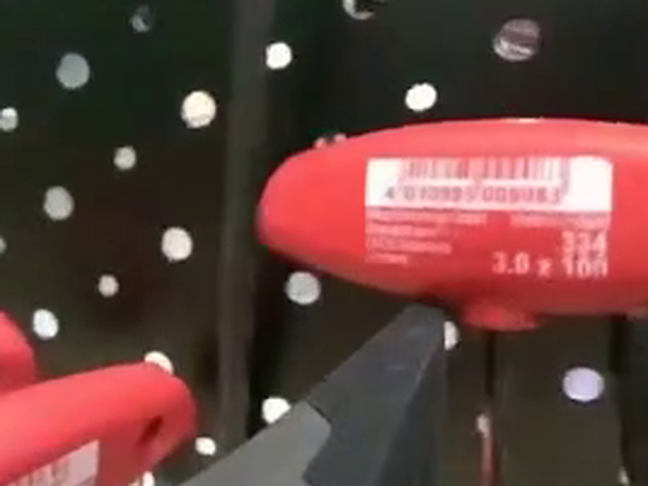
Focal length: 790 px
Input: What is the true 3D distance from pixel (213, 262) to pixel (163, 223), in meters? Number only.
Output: 0.012
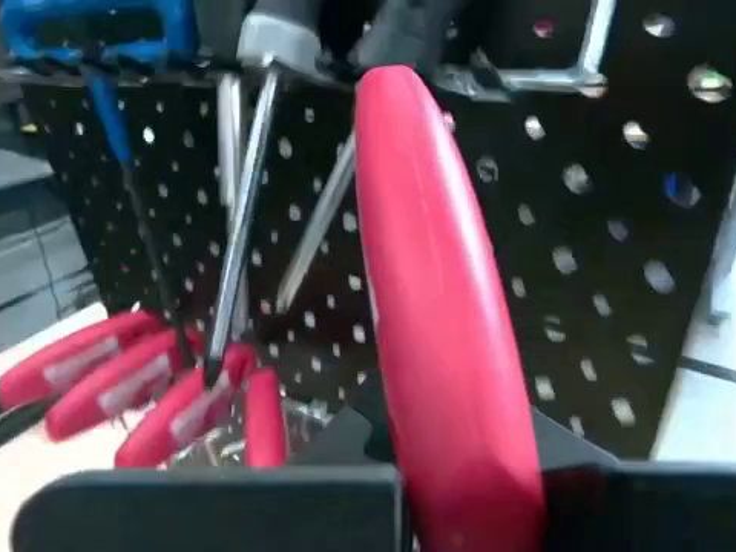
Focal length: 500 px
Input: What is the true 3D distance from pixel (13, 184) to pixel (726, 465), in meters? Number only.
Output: 1.007
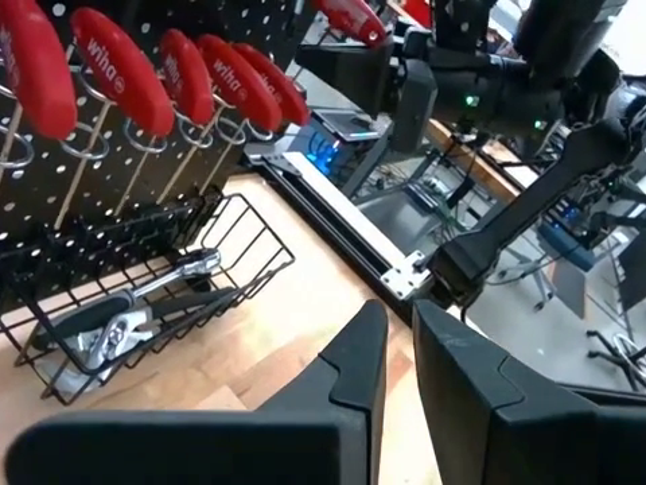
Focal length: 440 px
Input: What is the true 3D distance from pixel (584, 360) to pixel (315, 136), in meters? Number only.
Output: 2.767
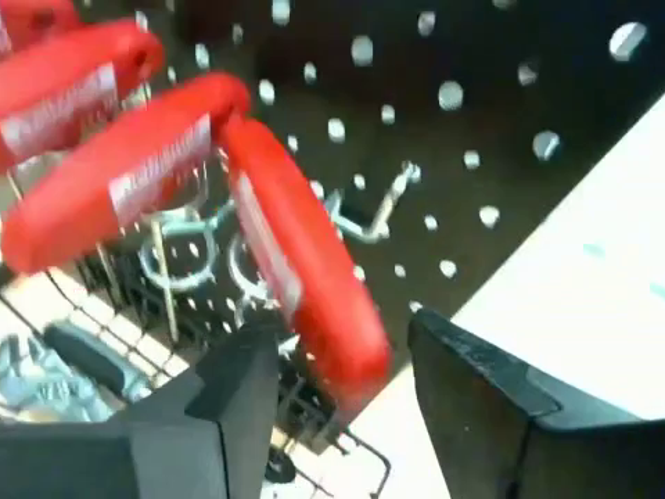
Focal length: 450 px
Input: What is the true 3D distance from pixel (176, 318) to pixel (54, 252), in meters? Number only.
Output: 0.186
